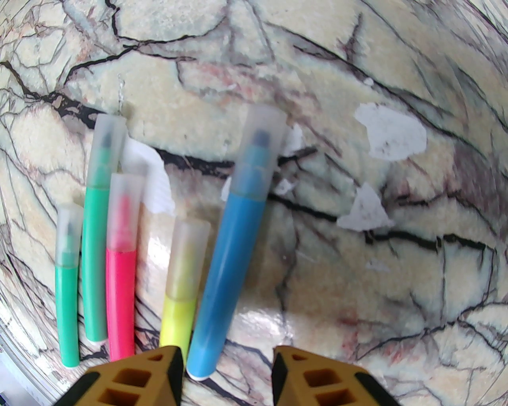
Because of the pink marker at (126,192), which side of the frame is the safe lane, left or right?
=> Right.
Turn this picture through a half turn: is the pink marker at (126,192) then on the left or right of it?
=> Right.
